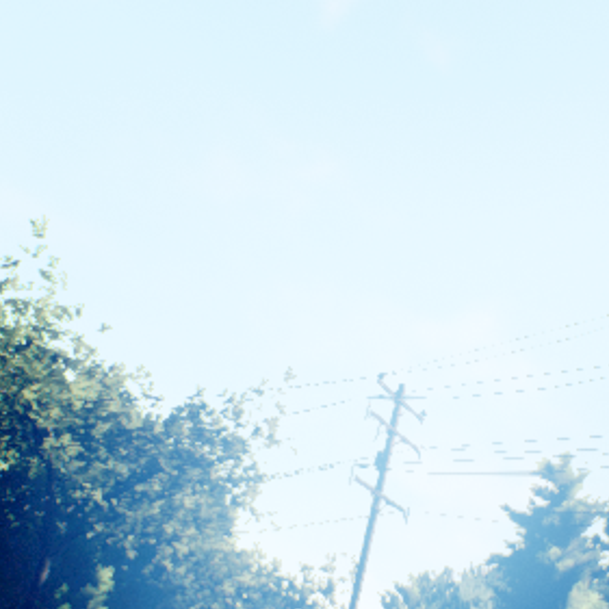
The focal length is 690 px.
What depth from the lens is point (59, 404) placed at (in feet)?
150

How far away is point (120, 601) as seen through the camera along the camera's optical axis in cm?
7415

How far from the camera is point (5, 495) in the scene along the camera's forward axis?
210ft

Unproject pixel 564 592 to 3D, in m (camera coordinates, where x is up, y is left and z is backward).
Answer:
(-18.02, -16.17, -38.96)

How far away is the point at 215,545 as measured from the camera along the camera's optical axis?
5592 centimetres

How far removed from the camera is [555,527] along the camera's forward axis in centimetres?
4139

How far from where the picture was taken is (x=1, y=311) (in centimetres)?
4069

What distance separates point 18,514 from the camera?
65240 mm

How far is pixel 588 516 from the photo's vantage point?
4251 centimetres

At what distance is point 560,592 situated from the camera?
39.0 metres
